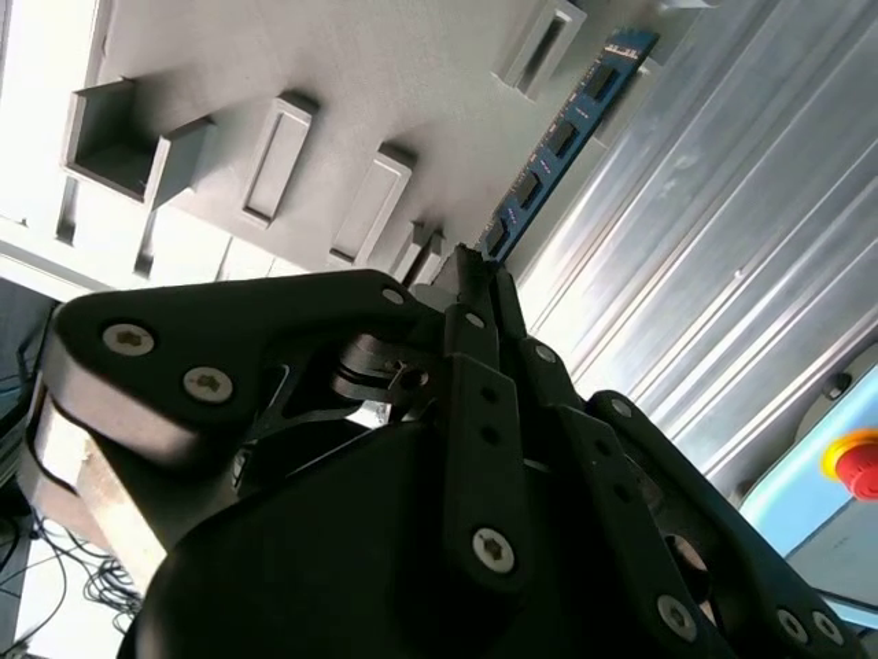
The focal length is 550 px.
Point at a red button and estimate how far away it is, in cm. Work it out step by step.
Position in the image: (852, 477)
Endpoints: (856, 446), (856, 497)
Apparent size = 497 − 446 = 51 px
True size ≈ 2.6 cm
Distance from the camera = focal length × true size / apparent size = 550 × 2.6 / 51 = 28.0 cm
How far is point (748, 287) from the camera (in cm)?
28.3
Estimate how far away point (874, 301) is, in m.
0.286
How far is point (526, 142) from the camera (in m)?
0.242
